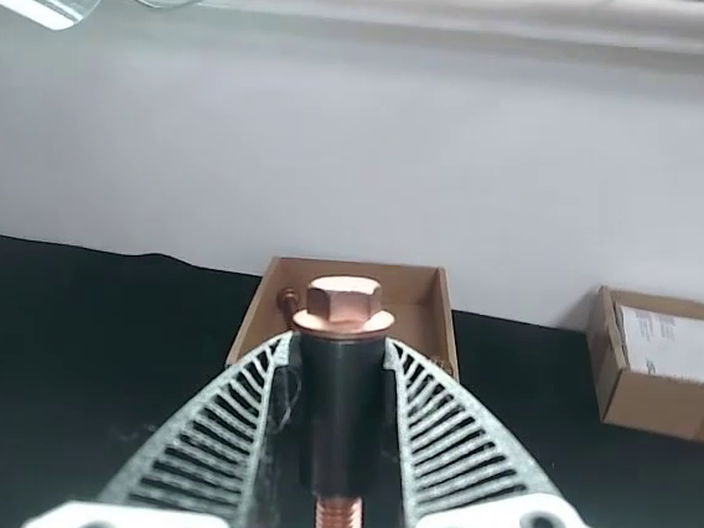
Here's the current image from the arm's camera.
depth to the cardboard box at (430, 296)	51 cm.
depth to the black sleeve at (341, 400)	12 cm.
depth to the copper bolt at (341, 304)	13 cm.
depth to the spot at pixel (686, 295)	46 cm.
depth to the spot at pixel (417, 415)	10 cm.
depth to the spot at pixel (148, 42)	46 cm.
